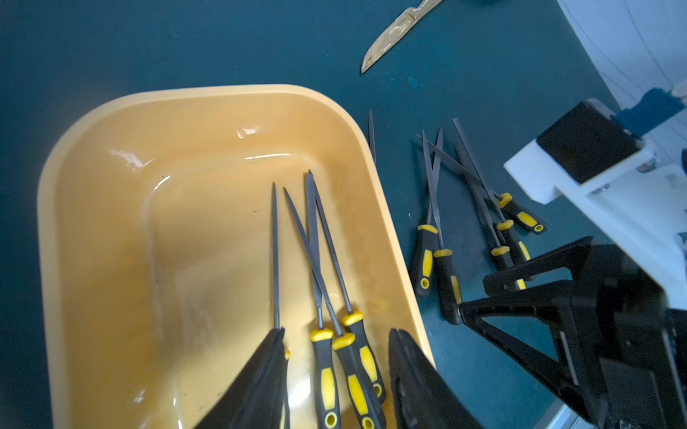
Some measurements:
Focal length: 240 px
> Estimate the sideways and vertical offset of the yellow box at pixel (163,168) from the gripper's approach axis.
126 mm to the left and 35 mm up
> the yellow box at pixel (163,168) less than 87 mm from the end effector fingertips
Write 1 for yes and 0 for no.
0
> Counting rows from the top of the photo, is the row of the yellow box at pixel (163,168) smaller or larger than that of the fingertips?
smaller
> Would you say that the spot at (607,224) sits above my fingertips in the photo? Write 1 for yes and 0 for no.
1
